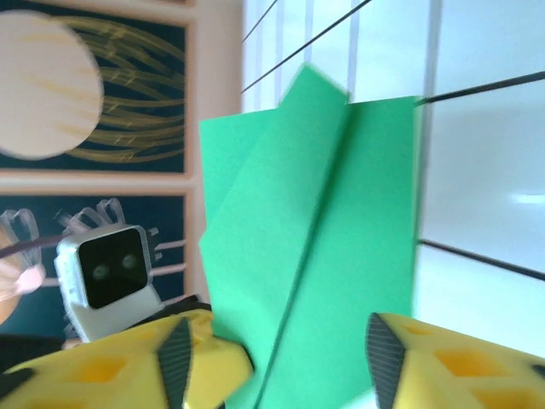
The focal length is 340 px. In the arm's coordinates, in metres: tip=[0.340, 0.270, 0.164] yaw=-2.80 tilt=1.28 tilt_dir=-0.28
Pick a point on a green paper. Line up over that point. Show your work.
Green paper: pixel (254, 242)
Going straight down, the gripper lands: right of the picture
Gap right in the picture: about -0.048 m
Gap up in the picture: about 0.026 m
Picture right, in the arm's axes = (cos(yaw), sin(yaw)) = (cos(-2.80), sin(-2.80)) = (-0.942, -0.335)
Picture up, in the arm's axes = (-sin(yaw), cos(yaw)) = (0.335, -0.942)
Move = gap right * picture right + gap up * picture up = -0.048 * (-0.942, -0.335) + 0.026 * (0.335, -0.942) = (0.054, -0.008) m
New position = tip + move = (0.340, 0.270) + (0.054, -0.008) = (0.394, 0.262) m
Length of the move = sqrt(0.054^2 + (-0.008)^2) = 0.055 m
Lined up already (within 0.02 m)? 0.055 >= 0.02, so no
